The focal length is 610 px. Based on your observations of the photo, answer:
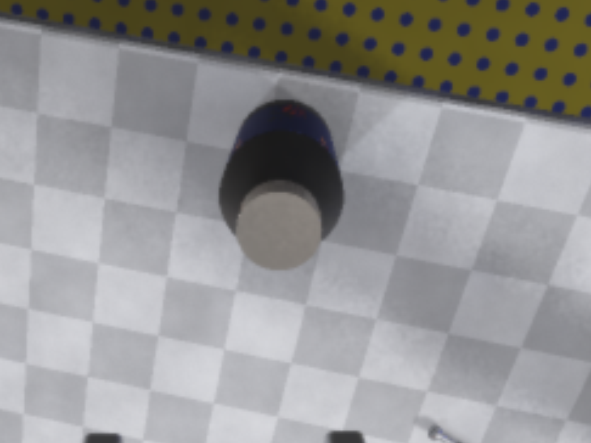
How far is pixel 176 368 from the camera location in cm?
37.6

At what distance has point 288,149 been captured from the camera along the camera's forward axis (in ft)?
0.77

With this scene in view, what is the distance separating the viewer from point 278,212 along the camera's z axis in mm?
212

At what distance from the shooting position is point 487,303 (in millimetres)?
358

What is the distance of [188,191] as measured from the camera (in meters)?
0.33

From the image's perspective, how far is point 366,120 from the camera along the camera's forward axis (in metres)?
0.32

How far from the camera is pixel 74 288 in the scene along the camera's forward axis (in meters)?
0.35
